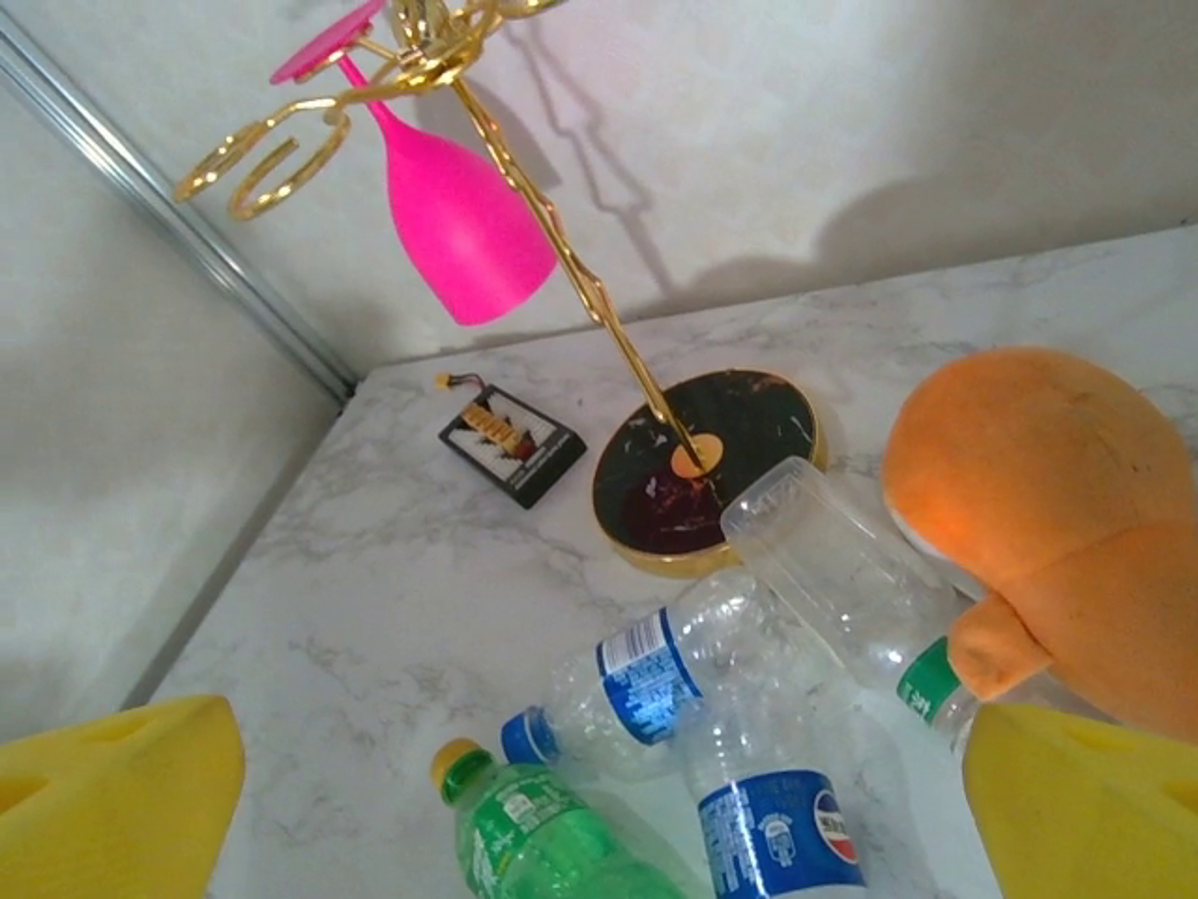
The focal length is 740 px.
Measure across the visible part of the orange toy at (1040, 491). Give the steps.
Actual size ~ 13.4 cm
Endpoints: (1040, 349), (1040, 669)
Size in pixels = 669 - 349 = 320 px
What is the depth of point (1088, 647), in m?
0.263
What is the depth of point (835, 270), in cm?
54.4
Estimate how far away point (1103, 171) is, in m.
0.427
